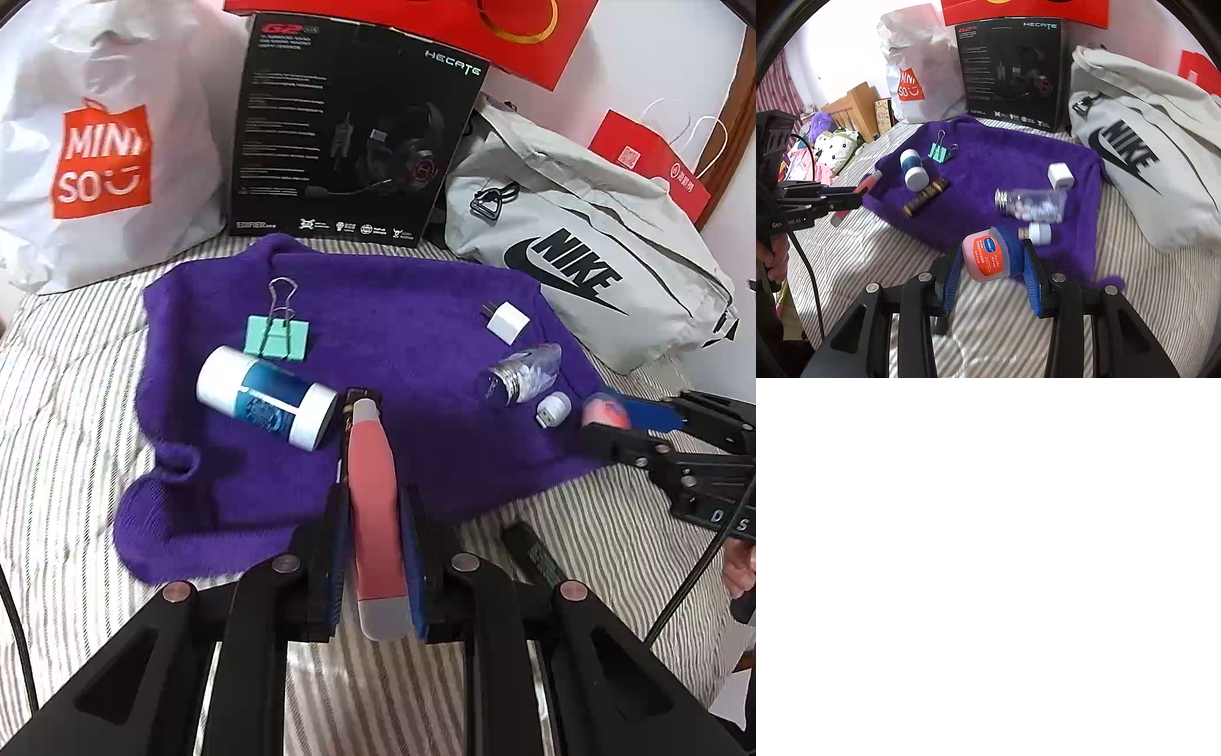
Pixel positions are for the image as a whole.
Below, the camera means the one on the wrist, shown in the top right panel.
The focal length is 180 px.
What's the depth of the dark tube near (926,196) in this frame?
23.9cm

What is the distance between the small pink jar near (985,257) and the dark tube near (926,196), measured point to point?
16.7cm

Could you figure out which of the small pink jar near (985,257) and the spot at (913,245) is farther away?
the spot at (913,245)

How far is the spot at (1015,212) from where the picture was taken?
20.3cm

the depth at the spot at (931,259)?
19.5cm

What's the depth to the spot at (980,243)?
10.9cm

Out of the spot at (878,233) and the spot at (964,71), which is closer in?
the spot at (878,233)

